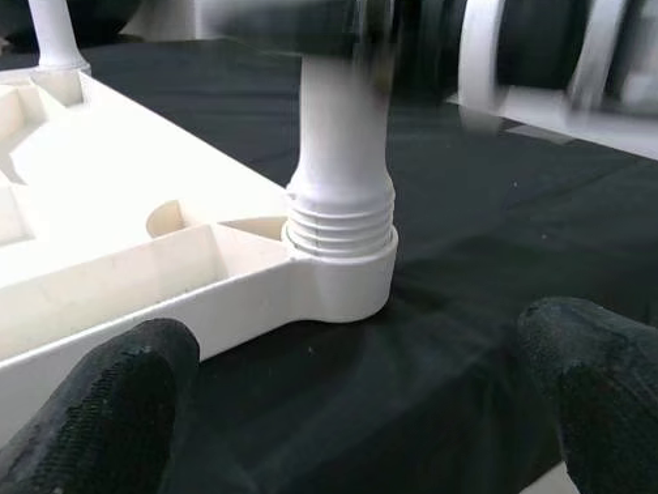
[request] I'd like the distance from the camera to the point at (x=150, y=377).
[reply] 7.9 cm
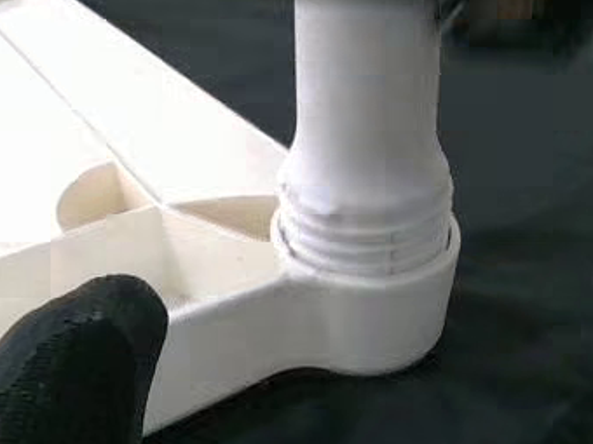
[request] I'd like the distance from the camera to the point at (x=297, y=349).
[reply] 20.1 cm
